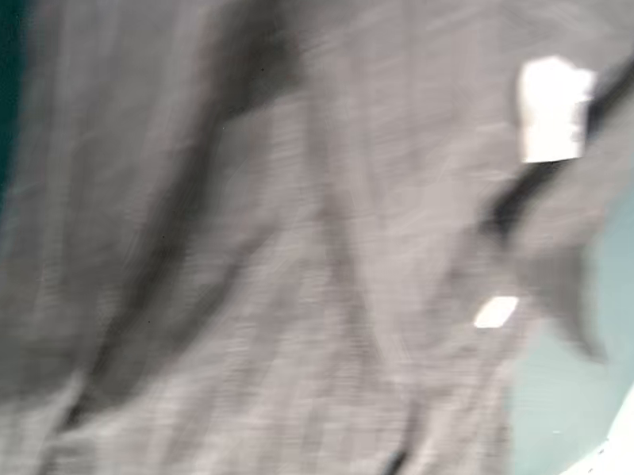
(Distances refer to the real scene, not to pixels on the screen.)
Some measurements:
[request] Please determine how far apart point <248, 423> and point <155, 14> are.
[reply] Approximately 81 mm.
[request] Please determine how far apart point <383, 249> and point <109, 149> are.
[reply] Approximately 57 mm.
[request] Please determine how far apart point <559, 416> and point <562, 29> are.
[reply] Approximately 385 mm.
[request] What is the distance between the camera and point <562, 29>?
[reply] Approximately 130 mm.
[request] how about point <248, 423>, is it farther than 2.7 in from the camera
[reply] Yes.
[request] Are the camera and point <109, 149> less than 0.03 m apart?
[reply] No.
